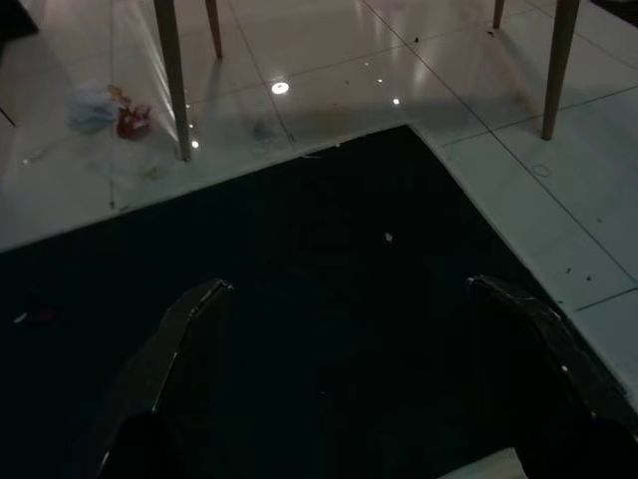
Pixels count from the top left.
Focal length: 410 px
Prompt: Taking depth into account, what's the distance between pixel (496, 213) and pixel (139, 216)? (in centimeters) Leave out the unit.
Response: 89.3

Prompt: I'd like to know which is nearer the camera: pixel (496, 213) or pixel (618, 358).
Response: pixel (618, 358)

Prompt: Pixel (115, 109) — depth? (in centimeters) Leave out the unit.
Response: 130.4

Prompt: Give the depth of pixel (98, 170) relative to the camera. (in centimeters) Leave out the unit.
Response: 117.7

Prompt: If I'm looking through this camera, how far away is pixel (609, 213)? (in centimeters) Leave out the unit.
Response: 95.5

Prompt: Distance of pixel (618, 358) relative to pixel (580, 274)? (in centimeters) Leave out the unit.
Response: 18.1

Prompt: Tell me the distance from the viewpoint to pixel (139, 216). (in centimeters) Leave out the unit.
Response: 105.5

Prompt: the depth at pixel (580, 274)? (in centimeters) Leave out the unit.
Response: 87.0

